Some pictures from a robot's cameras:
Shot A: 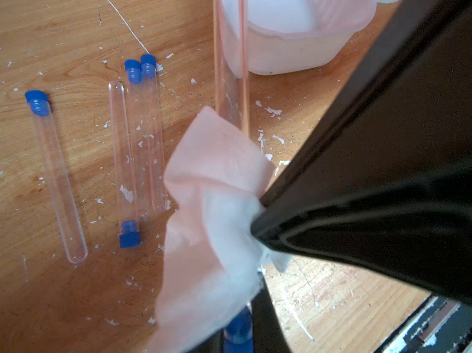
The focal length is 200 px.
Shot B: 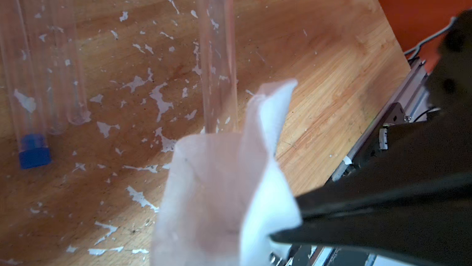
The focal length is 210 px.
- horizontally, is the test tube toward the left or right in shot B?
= left
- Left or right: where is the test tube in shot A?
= left
